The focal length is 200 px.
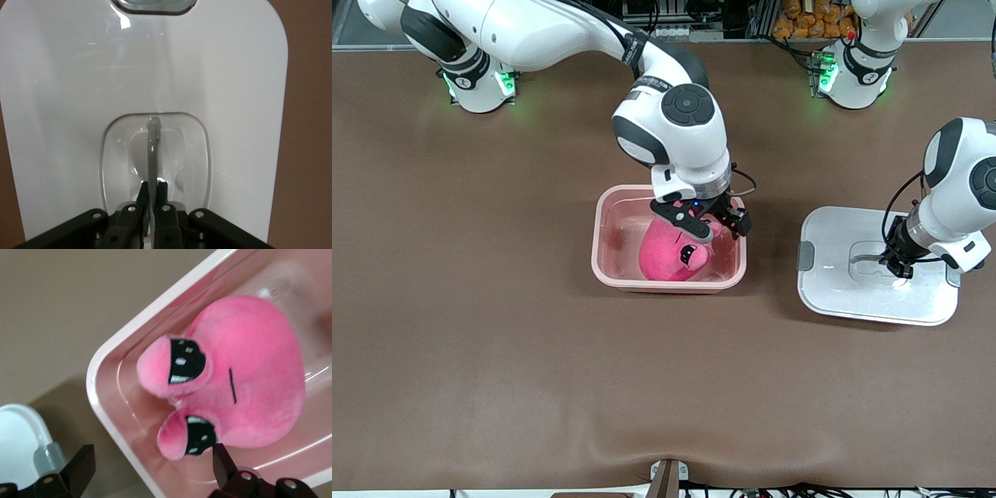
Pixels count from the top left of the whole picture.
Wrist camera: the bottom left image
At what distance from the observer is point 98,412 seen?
0.717ft

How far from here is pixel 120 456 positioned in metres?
0.39

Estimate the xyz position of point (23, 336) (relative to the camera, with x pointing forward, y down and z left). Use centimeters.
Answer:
(39.6, -7.6, 28.5)

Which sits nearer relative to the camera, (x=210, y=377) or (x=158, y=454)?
(x=210, y=377)

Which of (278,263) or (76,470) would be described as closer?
(76,470)

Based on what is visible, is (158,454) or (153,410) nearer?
(158,454)

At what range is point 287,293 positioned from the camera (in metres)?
0.29

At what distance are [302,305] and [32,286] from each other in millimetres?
463

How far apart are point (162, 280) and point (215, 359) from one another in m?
0.20

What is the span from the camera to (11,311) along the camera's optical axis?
39.3cm

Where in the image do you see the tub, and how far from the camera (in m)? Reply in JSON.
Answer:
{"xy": [103, 399], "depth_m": 0.228}

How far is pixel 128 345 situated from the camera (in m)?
0.23

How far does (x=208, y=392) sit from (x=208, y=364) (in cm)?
2.9

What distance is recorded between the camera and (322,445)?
21.8cm

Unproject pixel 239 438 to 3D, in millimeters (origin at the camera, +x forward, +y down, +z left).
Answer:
(210, 68, -76)

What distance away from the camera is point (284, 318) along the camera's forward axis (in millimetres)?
210

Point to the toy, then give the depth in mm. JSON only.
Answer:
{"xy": [254, 379], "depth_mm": 190}

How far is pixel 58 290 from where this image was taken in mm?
366

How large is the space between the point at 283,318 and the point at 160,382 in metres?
0.15
